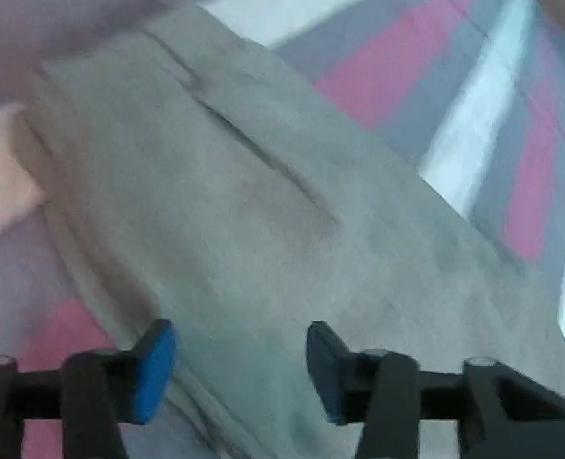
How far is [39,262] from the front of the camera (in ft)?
0.591

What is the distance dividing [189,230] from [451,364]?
0.179 meters

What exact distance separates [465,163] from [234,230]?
272 millimetres

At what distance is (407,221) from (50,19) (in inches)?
9.61

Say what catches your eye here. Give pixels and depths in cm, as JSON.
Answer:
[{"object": "pants", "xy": [254, 195], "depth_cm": 23.2}]

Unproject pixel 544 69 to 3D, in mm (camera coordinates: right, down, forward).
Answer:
(461, -272, 714)

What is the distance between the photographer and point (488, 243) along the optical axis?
344 millimetres

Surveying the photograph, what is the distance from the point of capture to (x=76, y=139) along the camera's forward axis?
0.184 meters

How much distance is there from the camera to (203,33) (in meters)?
0.246

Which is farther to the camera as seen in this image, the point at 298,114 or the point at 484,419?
the point at 298,114

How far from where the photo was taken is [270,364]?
20.8cm

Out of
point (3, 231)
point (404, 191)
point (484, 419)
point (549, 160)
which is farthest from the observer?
point (549, 160)

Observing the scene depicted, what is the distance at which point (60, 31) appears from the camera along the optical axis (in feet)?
0.757

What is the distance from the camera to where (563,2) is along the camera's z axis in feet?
4.296

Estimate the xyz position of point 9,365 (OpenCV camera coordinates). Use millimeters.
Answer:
(-56, 29, 85)

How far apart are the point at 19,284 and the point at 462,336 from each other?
0.253 metres

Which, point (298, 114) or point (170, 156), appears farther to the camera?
point (298, 114)

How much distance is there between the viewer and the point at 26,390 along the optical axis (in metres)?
0.083
